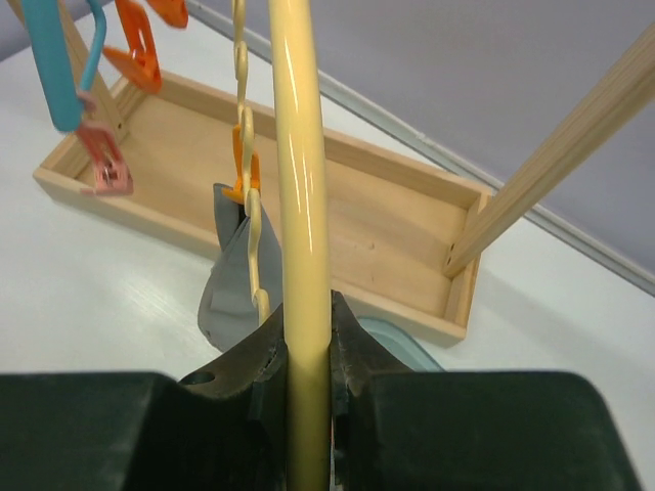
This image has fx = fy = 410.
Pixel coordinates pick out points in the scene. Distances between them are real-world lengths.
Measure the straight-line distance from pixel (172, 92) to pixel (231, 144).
~12.4cm
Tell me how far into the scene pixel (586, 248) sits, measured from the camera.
~62.2cm
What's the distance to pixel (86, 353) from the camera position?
~45.8cm
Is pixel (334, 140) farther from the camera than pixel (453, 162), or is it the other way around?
pixel (453, 162)
